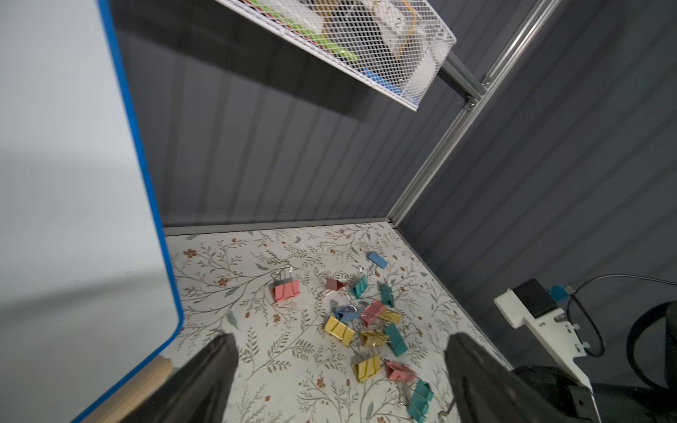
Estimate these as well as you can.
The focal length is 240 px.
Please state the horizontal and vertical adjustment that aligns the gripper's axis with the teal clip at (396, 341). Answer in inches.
4.4 right, then 13.1 down
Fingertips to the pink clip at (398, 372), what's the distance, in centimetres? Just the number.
39.3
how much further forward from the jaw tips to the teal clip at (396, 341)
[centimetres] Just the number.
24.3
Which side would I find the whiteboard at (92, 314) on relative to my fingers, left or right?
left
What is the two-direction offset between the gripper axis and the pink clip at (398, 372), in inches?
4.1 right, then 13.0 down
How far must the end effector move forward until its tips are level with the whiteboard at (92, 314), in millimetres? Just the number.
60
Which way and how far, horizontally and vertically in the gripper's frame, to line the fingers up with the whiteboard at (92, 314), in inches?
7.0 left, then 2.1 down
